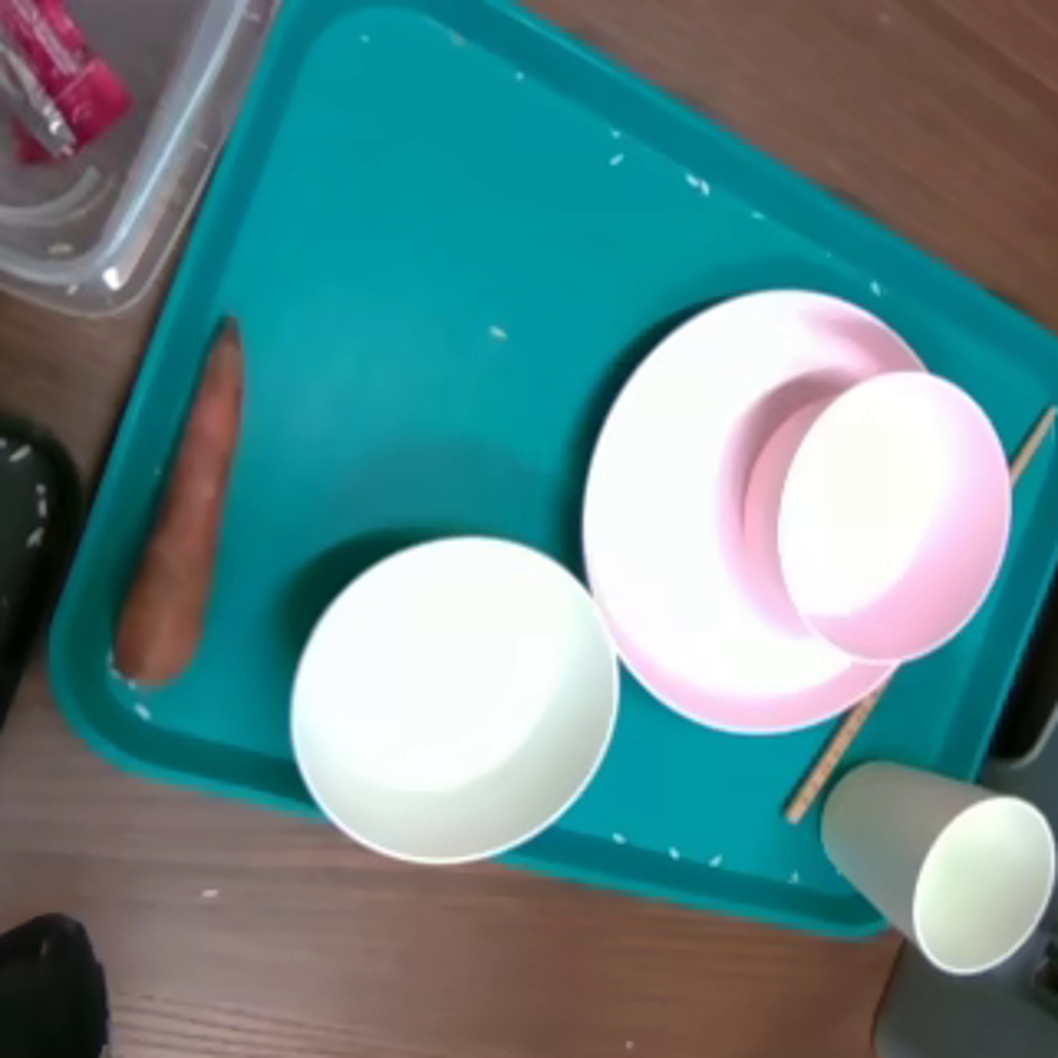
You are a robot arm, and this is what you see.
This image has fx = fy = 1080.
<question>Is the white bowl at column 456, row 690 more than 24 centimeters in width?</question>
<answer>No.</answer>
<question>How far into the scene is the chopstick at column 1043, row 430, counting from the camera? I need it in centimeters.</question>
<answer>Around 52.6 centimeters.</answer>
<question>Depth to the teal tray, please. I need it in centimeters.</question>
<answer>Its depth is about 40.0 centimeters.</answer>
